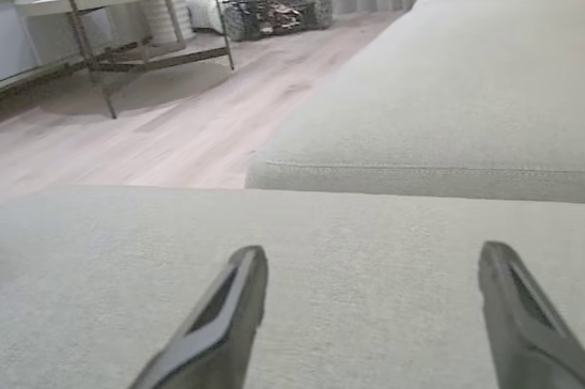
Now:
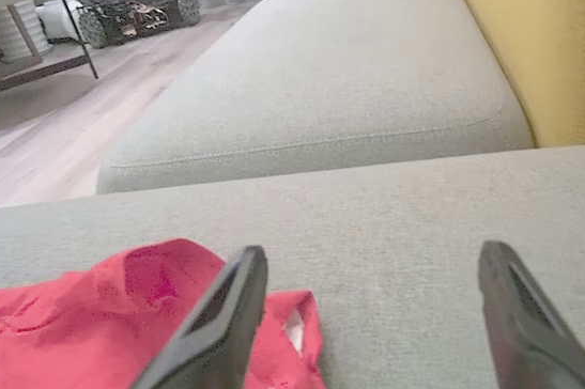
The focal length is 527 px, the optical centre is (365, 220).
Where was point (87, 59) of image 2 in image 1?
[226, 50]
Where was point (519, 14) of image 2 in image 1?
out of view
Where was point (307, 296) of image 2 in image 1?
hidden
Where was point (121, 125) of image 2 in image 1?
[251, 117]
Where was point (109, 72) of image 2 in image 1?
[244, 65]
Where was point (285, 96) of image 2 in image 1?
[437, 116]
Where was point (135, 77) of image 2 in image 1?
[268, 73]
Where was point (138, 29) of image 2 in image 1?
[274, 27]
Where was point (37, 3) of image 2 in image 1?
out of view
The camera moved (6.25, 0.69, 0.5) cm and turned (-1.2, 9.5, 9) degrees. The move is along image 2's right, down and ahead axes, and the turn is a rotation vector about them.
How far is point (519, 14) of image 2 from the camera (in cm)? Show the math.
In image 1: out of view, so can't triangulate
Estimated depth ≈ 68.3 cm
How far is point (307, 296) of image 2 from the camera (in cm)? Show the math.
In image 1: hidden, so can't triangulate
Estimated depth ≈ 28.5 cm
